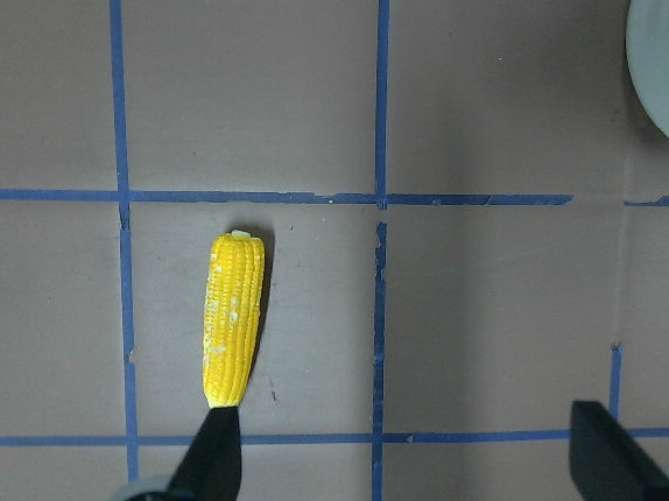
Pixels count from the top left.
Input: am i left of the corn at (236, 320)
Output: No.
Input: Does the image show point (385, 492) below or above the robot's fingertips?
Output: Below.
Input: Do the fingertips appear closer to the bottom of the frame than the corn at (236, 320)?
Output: Yes.
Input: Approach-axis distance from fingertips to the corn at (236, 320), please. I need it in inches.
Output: Approx. 11.9in.
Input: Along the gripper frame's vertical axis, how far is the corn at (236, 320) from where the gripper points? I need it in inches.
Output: Down: 2.4in.
